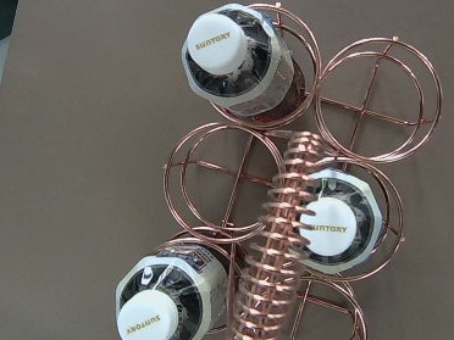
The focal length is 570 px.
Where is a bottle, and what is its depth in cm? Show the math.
Location: (171, 295)
Edge pixels: (135, 265), (204, 334)
Span in the image = sqrt((204 - 135)^2 + (334 - 265)^2) = 98 px
True span ≈ 6.1 cm
Depth = focal length * true span / span in the image = 570 * 6.1 / 98 = 35.5 cm
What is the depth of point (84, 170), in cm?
53.5
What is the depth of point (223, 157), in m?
0.524
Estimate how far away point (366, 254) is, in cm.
34.7
